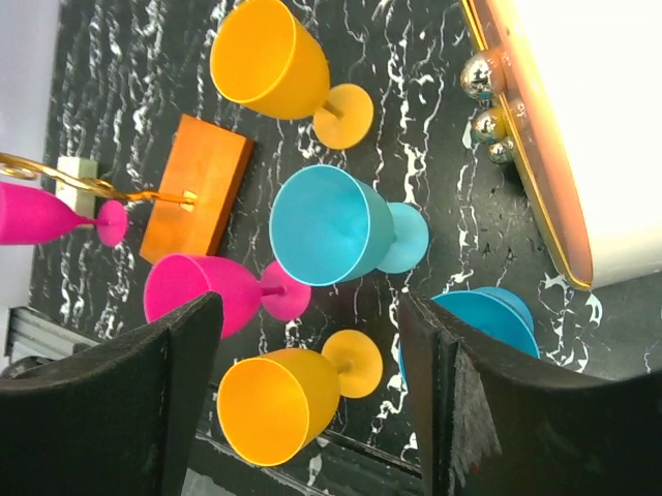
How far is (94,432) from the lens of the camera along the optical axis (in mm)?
63

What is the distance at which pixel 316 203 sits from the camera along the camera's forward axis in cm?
32.6

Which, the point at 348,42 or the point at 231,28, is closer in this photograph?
the point at 231,28

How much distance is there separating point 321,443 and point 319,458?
1.8cm

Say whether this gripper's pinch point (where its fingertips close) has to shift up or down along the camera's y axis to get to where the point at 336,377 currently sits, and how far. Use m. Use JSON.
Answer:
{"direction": "down", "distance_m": 0.091}

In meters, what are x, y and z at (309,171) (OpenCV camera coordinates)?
(-0.016, -0.058, 0.292)

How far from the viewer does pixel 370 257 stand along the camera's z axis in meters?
0.288

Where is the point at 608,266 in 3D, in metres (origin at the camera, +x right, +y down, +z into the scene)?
(0.121, 0.006, 0.175)

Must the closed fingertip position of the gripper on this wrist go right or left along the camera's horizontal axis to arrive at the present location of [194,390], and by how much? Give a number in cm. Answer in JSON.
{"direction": "left", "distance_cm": 3.0}

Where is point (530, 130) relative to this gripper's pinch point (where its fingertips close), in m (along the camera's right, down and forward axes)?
(0.089, -0.066, 0.015)

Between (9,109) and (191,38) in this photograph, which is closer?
(191,38)

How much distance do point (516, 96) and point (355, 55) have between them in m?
0.331

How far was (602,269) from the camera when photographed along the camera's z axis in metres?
0.178

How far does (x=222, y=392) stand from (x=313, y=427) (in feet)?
0.267

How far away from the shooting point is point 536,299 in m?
0.368

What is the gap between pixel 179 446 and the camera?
3.99 inches

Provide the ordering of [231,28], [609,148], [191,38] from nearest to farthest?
[609,148]
[231,28]
[191,38]

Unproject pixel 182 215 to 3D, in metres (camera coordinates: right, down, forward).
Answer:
(-0.200, -0.049, 0.545)

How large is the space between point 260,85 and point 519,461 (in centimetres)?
36.6

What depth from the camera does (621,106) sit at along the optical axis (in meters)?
0.139

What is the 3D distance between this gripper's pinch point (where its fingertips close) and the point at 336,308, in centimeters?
31.4

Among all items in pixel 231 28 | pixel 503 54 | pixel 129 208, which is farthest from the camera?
pixel 129 208

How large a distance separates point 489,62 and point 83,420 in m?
0.201

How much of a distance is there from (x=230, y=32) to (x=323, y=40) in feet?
0.570

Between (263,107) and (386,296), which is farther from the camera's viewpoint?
(386,296)

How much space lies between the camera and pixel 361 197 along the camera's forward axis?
0.347 meters

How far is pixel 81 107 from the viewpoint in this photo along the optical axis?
692mm
